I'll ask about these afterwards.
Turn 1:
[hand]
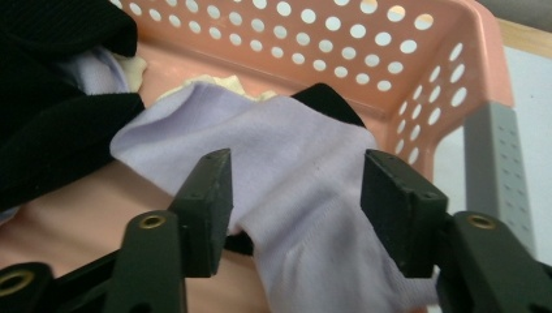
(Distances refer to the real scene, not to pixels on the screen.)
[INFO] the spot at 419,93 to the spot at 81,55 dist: 192 millimeters
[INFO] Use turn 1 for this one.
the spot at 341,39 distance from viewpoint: 168 millimeters
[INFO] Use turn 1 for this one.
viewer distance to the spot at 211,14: 180 millimeters
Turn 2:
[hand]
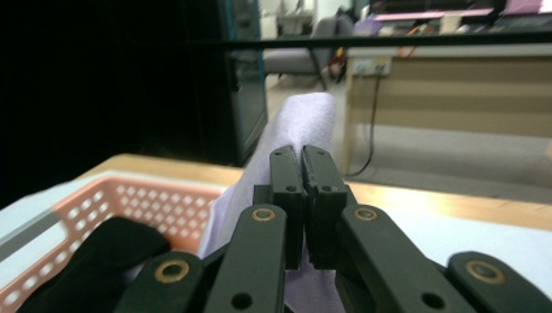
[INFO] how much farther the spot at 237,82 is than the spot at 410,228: 1195 millimeters
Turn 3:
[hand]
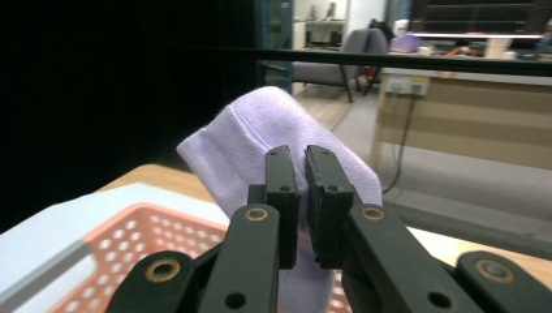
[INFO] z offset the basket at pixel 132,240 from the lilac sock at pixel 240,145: 154 millimeters
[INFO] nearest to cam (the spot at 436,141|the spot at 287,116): the spot at 287,116
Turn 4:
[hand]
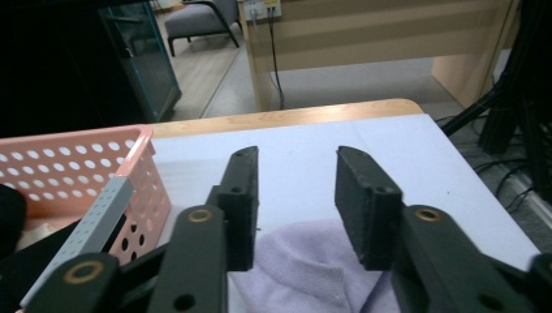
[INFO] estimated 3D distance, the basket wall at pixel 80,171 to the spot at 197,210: 236 millimeters
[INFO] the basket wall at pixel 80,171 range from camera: 249 millimeters
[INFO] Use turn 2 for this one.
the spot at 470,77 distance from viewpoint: 1209 millimeters
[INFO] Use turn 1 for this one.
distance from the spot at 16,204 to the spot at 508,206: 181 millimeters
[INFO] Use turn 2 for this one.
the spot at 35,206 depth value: 429 millimeters
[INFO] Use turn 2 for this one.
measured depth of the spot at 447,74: 1231 millimeters
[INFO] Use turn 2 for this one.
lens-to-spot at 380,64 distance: 1287 millimeters
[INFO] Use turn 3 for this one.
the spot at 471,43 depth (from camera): 1407 millimeters
